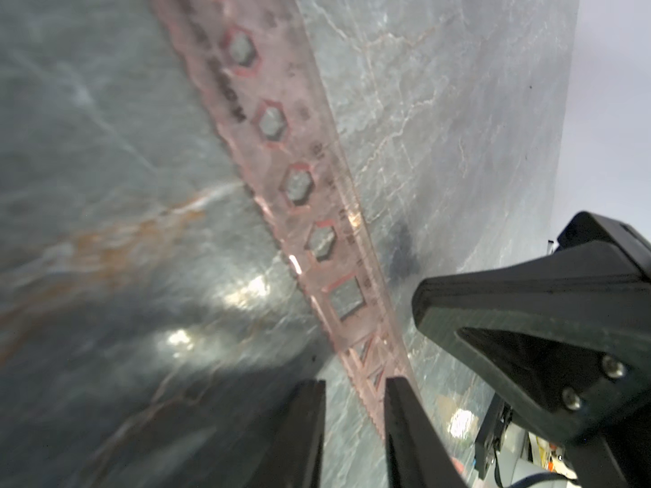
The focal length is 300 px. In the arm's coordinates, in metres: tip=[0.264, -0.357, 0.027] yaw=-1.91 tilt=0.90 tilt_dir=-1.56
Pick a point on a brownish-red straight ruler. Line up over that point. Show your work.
Brownish-red straight ruler: pixel (223, 1)
Spot straight below the gripper: (325, 379)
Offset right in the picture ≈ -0.029 m
Offset up in the picture ≈ 0.097 m
Picture right, in the arm's axes = (cos(yaw), sin(yaw)) = (cos(-1.91), sin(-1.91)) = (-0.333, -0.943)
Picture up, in the arm's axes = (-sin(yaw), cos(yaw)) = (0.943, -0.333)
Move = offset right × picture right + offset up × picture up = -0.029 × (-0.333, -0.943) + 0.097 × (0.943, -0.333) = (0.101, -0.005) m
Target = tip + move = (0.264, -0.357) + (0.101, -0.005) = (0.365, -0.362) m
Length of the move = √(0.101² + (-0.005)²) = 0.101 m
Already lined up (within 0.02 m)? 0.101 ≥ 0.02, so no
